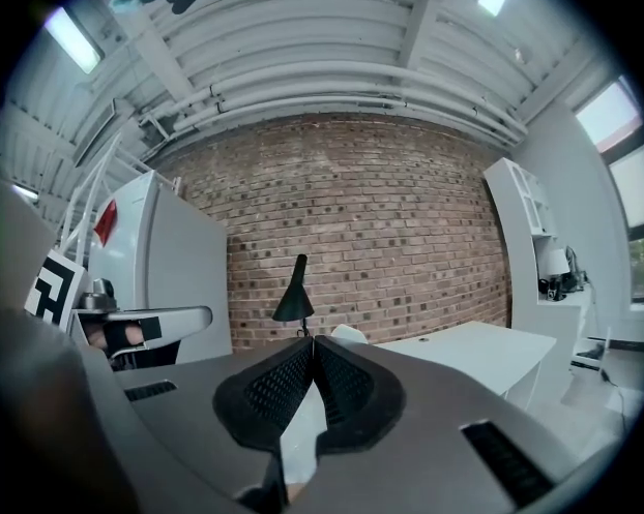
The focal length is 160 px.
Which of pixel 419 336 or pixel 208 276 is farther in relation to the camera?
pixel 419 336

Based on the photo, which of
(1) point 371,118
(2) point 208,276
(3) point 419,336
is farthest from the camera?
(1) point 371,118

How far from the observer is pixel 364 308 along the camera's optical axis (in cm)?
84.1

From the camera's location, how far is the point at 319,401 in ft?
1.289

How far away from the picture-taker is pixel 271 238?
2.928 ft

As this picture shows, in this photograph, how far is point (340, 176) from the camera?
95.8 centimetres

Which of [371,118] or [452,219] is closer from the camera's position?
[452,219]

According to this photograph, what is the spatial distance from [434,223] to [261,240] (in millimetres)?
1125

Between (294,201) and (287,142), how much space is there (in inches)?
20.64

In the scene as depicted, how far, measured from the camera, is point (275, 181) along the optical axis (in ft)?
3.104

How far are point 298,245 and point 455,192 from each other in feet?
4.104

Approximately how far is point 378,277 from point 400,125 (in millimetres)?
1339

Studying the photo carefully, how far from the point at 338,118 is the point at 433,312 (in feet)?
5.300

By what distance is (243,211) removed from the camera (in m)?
0.916

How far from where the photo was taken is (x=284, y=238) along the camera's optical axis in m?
0.893

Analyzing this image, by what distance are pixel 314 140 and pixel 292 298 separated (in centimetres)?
112.5

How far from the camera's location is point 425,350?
0.626 m

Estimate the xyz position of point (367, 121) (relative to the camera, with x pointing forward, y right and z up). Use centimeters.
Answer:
(105.2, 38.4, 114.0)

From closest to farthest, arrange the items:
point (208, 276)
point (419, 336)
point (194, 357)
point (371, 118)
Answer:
point (194, 357) → point (208, 276) → point (419, 336) → point (371, 118)

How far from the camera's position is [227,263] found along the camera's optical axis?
0.870 metres

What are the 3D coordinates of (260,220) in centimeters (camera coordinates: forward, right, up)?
(90.7, -37.7, 22.3)

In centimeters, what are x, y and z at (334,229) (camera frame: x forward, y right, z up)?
(90.5, 7.6, 16.3)
